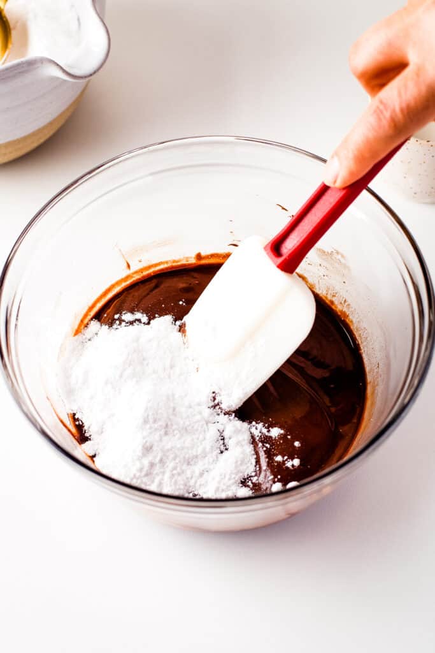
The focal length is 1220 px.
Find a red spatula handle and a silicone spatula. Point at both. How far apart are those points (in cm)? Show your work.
Red spatula handle: at (317, 219), depth ≈ 57.6 cm
Silicone spatula: at (263, 298), depth ≈ 60.1 cm
Gap across the image ≈ 4.4 cm
Depth gap = 60.1 − 57.6 = 2.5 cm
Distance = √(gap across the image² + depth gap²) = √(4.4² + 2.5²) = 5.1 cm
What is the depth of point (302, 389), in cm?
62.6
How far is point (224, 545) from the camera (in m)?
0.602
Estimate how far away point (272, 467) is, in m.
0.595
